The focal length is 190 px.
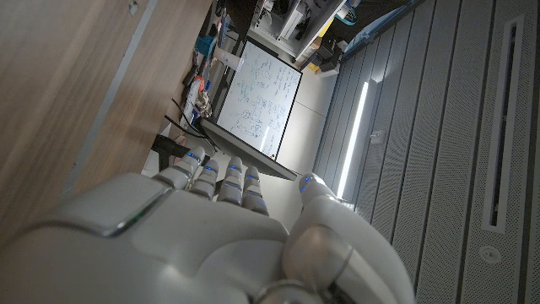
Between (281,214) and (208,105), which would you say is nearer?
(208,105)

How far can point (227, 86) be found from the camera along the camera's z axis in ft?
6.994

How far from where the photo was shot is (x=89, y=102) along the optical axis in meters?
0.213

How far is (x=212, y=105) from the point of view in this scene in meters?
2.059

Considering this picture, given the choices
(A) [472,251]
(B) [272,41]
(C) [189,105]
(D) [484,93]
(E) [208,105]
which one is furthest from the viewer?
(B) [272,41]

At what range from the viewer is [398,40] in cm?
206.7

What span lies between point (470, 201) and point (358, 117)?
3.864 ft

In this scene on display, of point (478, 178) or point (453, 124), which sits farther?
point (453, 124)

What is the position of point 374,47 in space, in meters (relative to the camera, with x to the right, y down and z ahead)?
(1.403, -1.307, 2.432)

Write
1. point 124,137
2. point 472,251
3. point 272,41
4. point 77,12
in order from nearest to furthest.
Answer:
point 77,12, point 124,137, point 472,251, point 272,41

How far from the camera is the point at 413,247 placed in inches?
50.43

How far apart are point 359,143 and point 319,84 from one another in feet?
4.187

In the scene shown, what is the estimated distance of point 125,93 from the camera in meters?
0.277

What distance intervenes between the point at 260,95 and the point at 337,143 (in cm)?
113.9

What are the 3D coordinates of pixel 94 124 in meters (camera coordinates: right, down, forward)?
(-0.216, -0.037, 0.235)

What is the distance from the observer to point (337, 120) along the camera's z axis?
104.10 inches

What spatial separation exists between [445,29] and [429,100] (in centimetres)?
61.1

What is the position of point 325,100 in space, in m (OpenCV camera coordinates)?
(0.915, -0.810, 2.903)

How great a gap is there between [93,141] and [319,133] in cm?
280.0

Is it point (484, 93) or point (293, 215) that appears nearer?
point (484, 93)

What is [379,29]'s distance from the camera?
93.13 inches

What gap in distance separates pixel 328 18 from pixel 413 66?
918 millimetres

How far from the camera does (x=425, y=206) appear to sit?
1.300 meters
